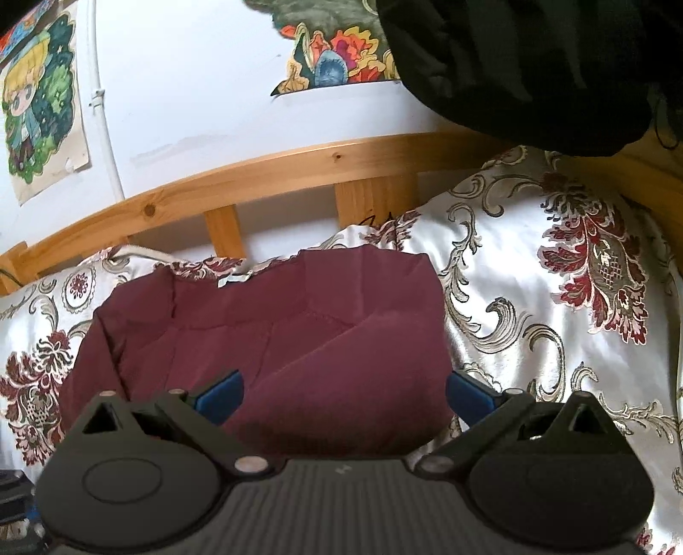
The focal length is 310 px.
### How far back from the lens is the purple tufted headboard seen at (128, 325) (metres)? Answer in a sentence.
I don't see the purple tufted headboard anywhere in the frame.

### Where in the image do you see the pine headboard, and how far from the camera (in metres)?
(299, 165), 0.392 metres

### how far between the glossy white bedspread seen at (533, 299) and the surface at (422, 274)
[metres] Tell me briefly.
Best guess: 0.099 metres.

